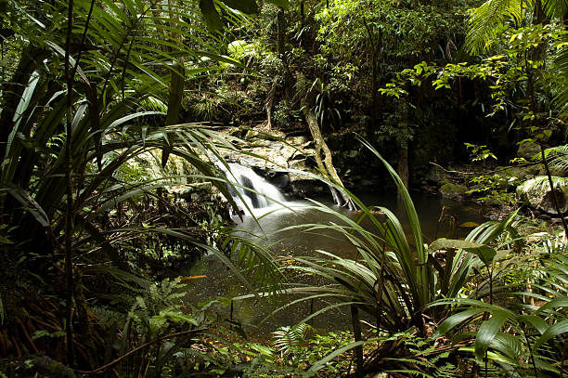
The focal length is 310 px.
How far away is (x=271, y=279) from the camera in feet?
3.04

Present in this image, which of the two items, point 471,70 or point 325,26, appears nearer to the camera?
point 471,70

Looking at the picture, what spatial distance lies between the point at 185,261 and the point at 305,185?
4.35m

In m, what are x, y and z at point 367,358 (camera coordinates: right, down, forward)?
(0.29, 0.59, 1.09)

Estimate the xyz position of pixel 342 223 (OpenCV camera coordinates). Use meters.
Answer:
(1.04, 0.61, 5.53)

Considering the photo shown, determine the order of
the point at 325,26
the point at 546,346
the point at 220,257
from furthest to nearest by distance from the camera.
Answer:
the point at 325,26 > the point at 546,346 > the point at 220,257

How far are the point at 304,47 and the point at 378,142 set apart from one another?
12.2ft

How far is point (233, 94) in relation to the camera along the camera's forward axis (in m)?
9.48

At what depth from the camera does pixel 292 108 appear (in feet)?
28.5

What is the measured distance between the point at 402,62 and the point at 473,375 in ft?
26.7

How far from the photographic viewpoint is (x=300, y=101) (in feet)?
27.9

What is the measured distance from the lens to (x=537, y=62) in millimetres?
1753

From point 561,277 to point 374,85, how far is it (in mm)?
7033

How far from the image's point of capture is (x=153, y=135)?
871mm

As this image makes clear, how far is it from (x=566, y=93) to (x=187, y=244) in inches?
101

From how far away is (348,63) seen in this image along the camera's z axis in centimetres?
736

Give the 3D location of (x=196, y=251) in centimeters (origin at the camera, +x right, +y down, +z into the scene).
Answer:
(-92, 65, 327)

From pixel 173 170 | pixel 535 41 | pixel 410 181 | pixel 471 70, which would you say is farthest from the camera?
pixel 410 181

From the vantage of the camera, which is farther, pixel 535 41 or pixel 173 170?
pixel 173 170

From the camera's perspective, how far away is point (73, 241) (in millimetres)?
905

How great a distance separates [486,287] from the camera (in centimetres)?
122

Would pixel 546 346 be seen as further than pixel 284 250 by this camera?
No

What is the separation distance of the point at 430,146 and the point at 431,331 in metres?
8.01
